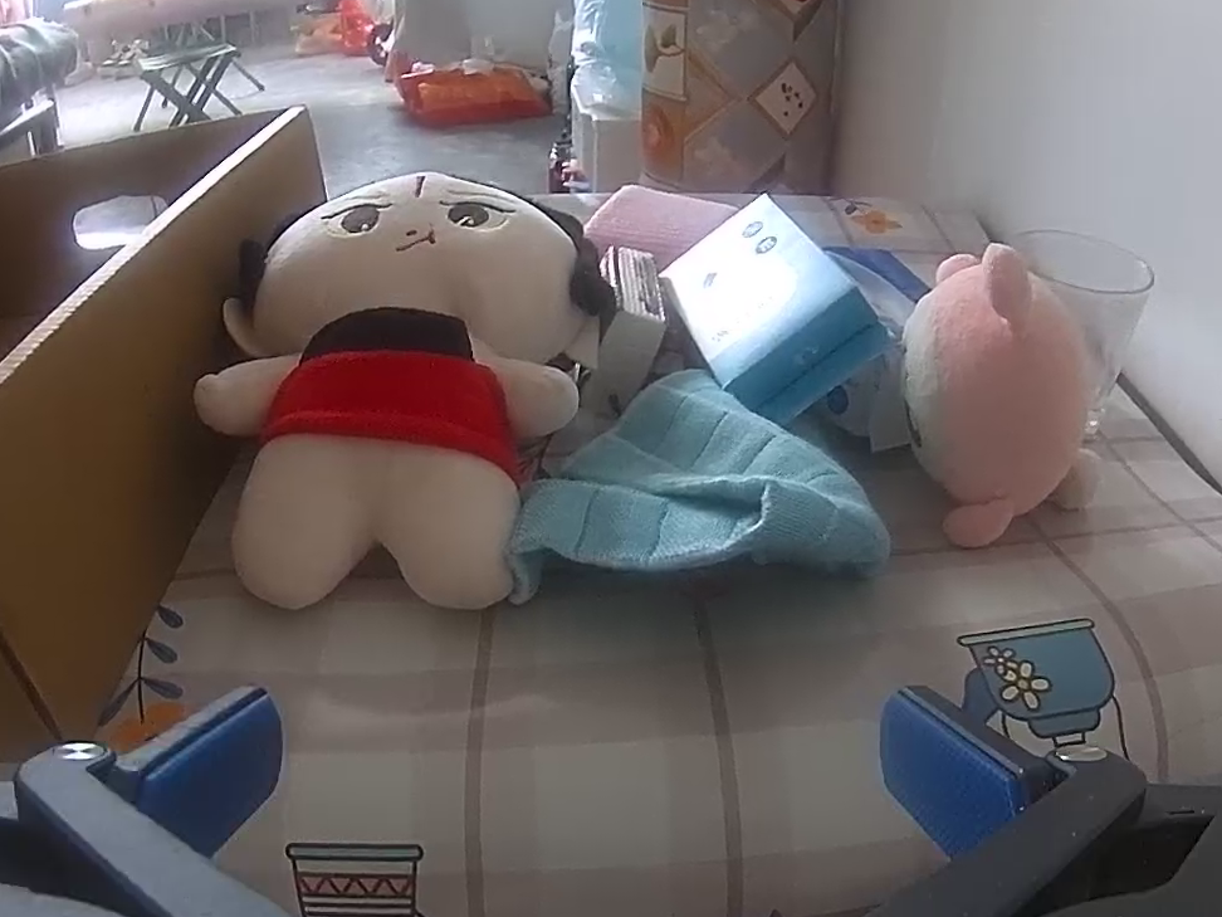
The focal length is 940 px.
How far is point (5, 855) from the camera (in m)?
0.071
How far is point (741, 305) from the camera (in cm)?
38.3
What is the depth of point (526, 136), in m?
2.201
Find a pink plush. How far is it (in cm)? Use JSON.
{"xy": [992, 349], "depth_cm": 29.0}
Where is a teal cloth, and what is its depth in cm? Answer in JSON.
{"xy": [692, 479], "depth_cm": 28.7}
